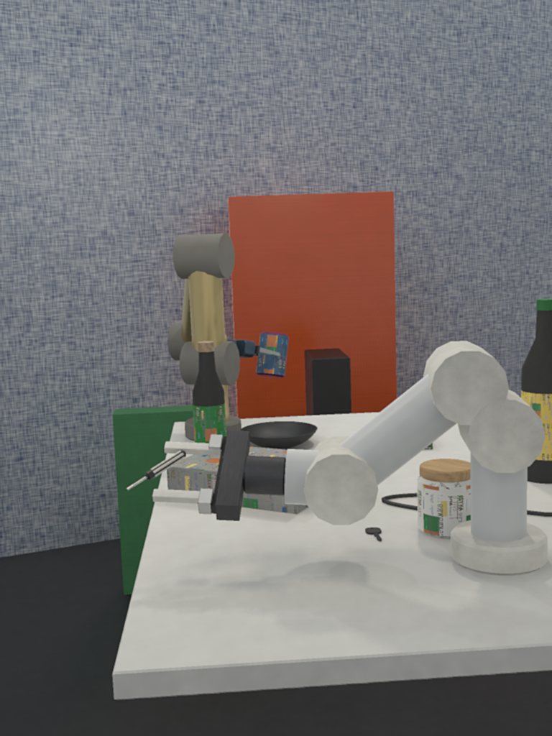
Question: Checking: how far is pixel [338, 123] from my camera right now?
Answer: Approximately 4054 mm

Question: does the camera sit more than 2000 mm from pixel [49, 335]
Answer: Yes

Question: Estimate the camera's range to the bottle near [208, 397].
Answer: Approximately 1569 mm

Question: Straight-line distance, the key near [374, 532] to the screwdriver near [162, 467]?
Answer: Approximately 315 mm

Question: From this vantage point, how far off is pixel [346, 473]?
Answer: Approximately 1044 mm

Question: What distance is there between the jar near [443, 496] and the bottle near [208, 397]?
Answer: Approximately 555 mm

Question: Need to know the nearer one: pixel [524, 226] or the jar near [443, 496].
Answer: The jar near [443, 496]

